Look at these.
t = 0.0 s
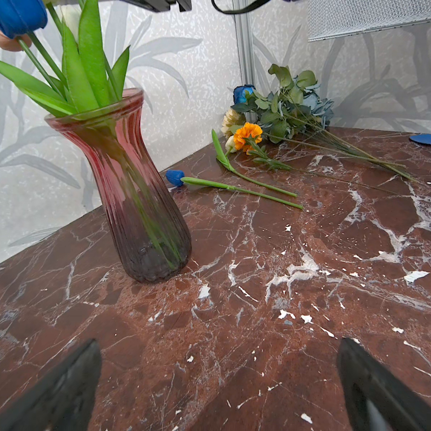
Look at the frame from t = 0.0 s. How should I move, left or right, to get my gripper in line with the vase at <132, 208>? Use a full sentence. The vase at <132, 208> lies to the gripper's left.
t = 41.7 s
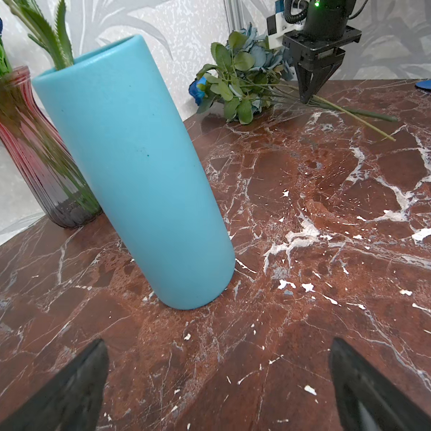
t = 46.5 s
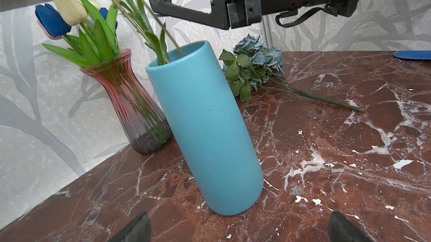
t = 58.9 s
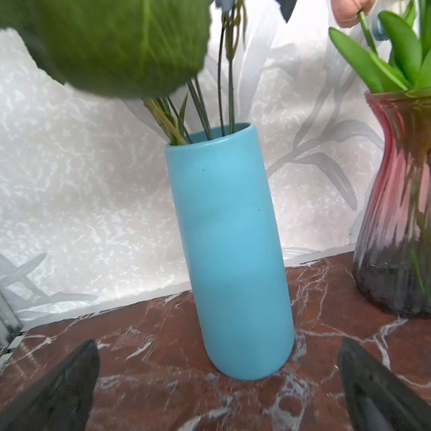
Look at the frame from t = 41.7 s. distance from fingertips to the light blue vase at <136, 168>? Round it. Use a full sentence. The distance separating the light blue vase at <136, 168> from the fingertips is 12 cm.
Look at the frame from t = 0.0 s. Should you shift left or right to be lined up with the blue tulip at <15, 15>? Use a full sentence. With the gripper as reference, the blue tulip at <15, 15> sits to the left.
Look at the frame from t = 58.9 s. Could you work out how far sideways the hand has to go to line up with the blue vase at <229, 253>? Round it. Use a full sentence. Laterally, the blue vase at <229, 253> lies away from the gripper tips by 1 cm to the right.
